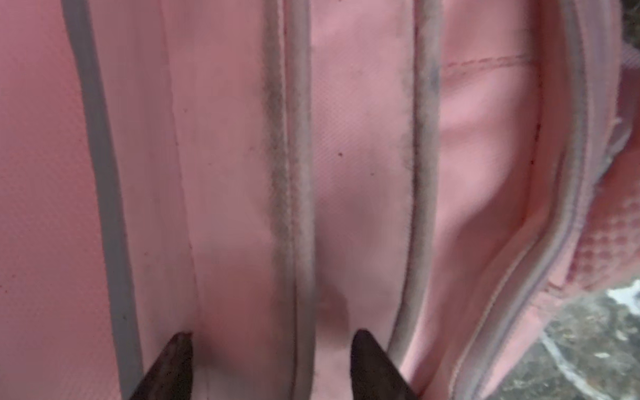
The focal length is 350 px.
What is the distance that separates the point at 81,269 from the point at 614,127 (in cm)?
14.6

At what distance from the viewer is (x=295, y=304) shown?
96 mm

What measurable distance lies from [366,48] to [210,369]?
86mm

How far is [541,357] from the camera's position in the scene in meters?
0.176

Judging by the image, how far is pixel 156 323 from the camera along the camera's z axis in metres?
0.093

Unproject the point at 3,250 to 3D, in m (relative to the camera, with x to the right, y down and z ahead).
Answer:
(-0.093, 0.014, 0.093)

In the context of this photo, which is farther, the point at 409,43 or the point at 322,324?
the point at 322,324

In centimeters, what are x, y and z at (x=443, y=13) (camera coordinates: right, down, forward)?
(3.0, -4.3, 8.7)

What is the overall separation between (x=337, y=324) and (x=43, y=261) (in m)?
0.085

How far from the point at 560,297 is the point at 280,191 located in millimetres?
84

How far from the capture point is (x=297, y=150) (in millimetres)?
85

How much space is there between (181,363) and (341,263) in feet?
0.150

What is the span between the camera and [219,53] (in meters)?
0.076

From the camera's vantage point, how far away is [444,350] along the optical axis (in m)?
0.120

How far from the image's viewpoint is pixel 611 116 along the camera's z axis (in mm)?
92

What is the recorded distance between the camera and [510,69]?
0.306 ft

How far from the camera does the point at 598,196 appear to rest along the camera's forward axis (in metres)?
0.104

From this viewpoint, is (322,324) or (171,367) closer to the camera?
(171,367)

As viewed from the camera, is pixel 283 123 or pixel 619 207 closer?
pixel 283 123

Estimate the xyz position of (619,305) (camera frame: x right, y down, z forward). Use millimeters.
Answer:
(114, 36, 164)

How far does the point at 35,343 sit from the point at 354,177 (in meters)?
0.104
